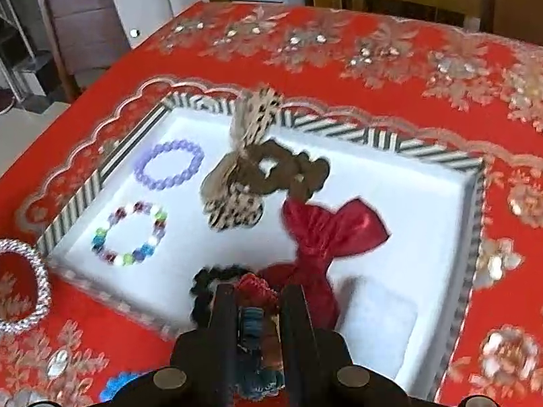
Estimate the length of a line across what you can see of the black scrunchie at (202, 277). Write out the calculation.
Physical size ≈ 4.8 cm
Edges: (191, 313), (230, 266)
Size in the image = √((230 - 191)² + (313 - 266)²) = 61 px
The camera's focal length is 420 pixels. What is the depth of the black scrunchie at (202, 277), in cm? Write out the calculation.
Depth = focal length · physical size / size in the image = 420 · 4.8 / 61 = 33.0 cm
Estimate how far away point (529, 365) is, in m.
0.23
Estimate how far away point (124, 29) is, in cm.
96.6
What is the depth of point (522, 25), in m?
0.71
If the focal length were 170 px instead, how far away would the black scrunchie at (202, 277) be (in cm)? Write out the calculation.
Depth = focal length · physical size / size in the image = 170 · 4.8 / 61 = 13.4 cm
